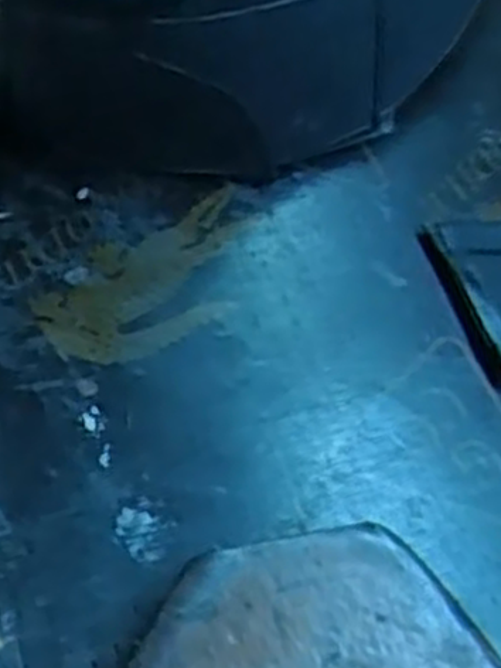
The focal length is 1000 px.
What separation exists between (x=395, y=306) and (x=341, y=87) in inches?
3.79

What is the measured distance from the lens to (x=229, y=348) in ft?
1.253

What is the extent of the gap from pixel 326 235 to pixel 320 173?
0.034 metres

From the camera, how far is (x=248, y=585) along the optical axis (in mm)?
310

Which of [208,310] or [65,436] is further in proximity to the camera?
[208,310]

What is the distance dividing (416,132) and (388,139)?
0.045 ft

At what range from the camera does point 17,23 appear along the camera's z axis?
366mm

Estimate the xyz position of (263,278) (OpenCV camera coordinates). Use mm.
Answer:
(5, -22, 400)

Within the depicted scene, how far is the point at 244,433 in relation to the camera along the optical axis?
36.2 centimetres

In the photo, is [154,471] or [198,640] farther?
[154,471]

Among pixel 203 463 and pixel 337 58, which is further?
pixel 337 58

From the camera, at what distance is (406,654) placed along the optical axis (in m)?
0.307

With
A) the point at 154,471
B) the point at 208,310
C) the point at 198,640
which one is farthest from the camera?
the point at 208,310

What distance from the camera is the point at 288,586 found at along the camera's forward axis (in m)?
0.312

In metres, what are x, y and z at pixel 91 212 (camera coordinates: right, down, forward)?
(-0.066, -0.050, 0.407)

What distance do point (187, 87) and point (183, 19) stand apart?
3.0 centimetres

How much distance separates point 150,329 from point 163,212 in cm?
5.8

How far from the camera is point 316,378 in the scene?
0.382 metres

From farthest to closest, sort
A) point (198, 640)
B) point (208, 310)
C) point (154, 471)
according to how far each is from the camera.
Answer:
point (208, 310) > point (154, 471) > point (198, 640)

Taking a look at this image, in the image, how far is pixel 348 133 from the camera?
0.438 metres

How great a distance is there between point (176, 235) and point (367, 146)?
10.0cm

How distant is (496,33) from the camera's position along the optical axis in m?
0.502

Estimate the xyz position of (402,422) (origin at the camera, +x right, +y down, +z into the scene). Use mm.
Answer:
(56, 33, 376)
